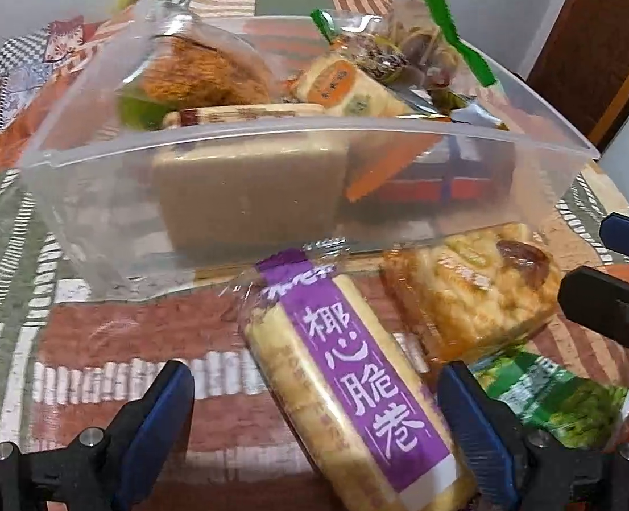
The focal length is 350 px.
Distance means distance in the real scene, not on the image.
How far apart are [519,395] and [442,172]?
0.091 metres

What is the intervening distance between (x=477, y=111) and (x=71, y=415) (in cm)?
24.8

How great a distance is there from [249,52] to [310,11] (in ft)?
1.019

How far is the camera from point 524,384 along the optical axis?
4.29 inches

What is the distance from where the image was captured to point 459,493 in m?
0.078

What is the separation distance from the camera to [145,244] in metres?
0.125

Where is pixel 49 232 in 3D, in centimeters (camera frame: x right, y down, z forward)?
(-14.8, -1.5, 15.4)

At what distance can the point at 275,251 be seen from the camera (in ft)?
0.495

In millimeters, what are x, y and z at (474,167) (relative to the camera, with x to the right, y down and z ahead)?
(65, -37, 130)

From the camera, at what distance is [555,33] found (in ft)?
4.731

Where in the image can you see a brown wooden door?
(616,19)

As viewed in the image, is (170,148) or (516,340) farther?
(516,340)

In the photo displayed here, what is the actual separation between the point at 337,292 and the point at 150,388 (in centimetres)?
6.7

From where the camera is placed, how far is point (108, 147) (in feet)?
0.290

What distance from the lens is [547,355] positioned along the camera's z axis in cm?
13.2

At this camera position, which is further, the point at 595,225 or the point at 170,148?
the point at 595,225

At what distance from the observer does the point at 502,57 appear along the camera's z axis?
1754 millimetres

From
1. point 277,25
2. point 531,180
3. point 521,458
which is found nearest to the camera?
point 521,458
